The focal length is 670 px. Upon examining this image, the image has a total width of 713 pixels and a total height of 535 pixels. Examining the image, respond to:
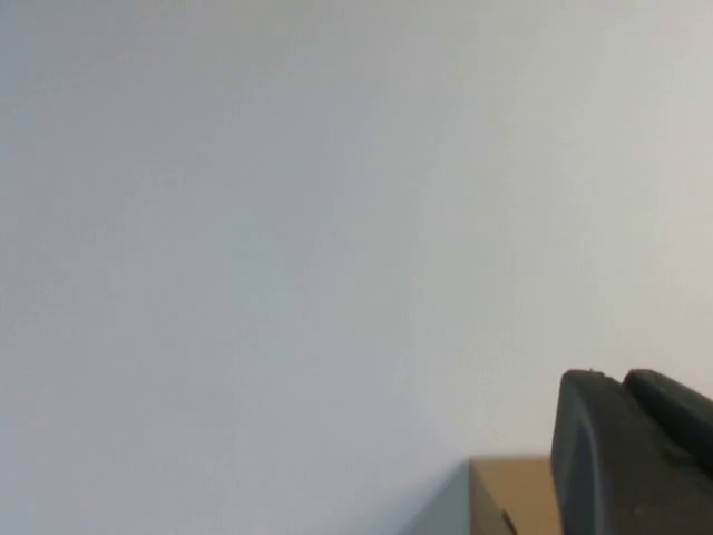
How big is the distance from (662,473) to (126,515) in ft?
1.469

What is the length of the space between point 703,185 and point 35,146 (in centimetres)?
44.1

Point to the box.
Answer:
(511, 497)

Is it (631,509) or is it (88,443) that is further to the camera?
(88,443)

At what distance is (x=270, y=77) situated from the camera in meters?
0.439

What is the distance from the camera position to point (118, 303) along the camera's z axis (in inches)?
17.65

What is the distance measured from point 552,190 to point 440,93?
9.8 cm

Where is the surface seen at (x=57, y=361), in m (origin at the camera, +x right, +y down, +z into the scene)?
(-0.194, 0.057, 0.451)

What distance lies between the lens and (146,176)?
441 mm

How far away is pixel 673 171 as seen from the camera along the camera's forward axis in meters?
0.455

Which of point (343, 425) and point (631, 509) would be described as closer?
point (631, 509)

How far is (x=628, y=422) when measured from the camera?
3.66 inches

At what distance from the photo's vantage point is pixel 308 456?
1.526 ft

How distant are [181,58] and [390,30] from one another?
5.36 inches

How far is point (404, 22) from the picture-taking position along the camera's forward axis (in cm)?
43.9

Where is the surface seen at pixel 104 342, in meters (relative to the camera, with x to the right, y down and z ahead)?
(-0.163, 0.044, 0.451)

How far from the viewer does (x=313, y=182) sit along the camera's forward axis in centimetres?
44.5

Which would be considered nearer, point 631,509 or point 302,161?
point 631,509
